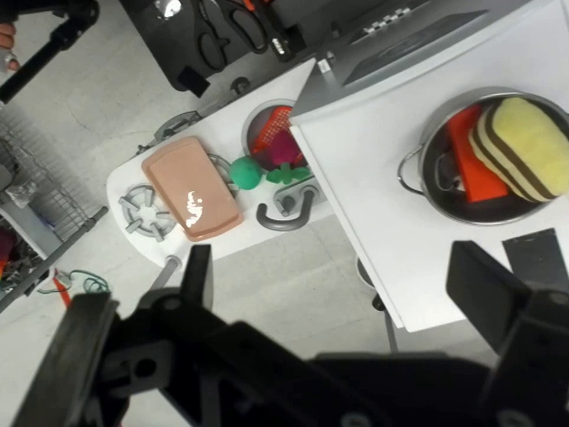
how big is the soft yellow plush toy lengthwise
8.8 cm
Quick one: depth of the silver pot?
40.9 cm
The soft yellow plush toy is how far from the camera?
33.9 cm
